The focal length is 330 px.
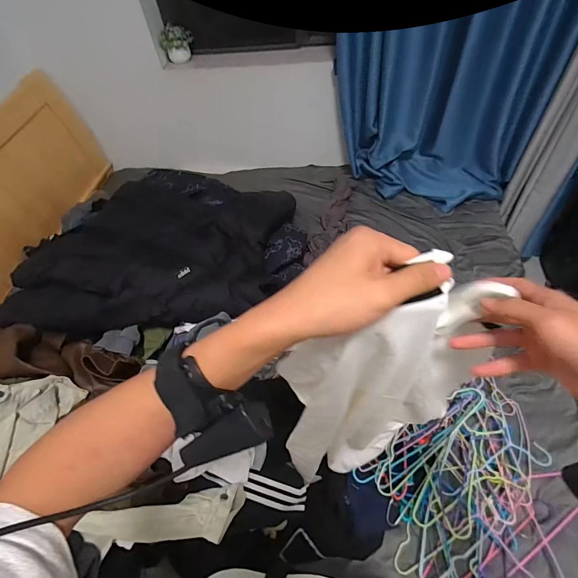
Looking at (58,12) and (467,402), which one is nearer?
(467,402)

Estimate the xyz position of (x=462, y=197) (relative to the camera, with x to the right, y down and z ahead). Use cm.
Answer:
(77.6, -40.8, 149.7)

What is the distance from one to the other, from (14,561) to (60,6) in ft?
6.34

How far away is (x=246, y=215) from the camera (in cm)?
127.5

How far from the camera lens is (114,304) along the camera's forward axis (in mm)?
930

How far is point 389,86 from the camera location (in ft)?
4.32

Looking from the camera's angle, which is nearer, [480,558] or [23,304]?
[480,558]

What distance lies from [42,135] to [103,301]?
1047 mm

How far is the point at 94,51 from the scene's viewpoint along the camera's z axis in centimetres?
152.9

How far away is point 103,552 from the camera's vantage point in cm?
77.1

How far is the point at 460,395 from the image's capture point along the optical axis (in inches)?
38.37

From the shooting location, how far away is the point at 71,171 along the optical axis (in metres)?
1.61

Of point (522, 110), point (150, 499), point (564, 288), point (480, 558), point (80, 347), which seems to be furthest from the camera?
point (564, 288)

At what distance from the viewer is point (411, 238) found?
141.1cm

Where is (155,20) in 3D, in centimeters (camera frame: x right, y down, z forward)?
(-55.4, -111.2, 138.7)

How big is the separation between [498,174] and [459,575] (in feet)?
5.05

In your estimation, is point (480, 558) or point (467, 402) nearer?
point (480, 558)

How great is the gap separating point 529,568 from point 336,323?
1018 mm

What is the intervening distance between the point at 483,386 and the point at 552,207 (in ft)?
3.46

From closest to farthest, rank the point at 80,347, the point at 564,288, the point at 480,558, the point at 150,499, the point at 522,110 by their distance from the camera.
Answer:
the point at 150,499, the point at 480,558, the point at 80,347, the point at 522,110, the point at 564,288

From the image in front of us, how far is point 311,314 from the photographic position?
0.23 metres

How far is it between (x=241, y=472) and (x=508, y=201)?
5.476 ft

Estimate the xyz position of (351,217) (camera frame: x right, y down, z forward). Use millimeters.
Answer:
(285, -327, 1523)
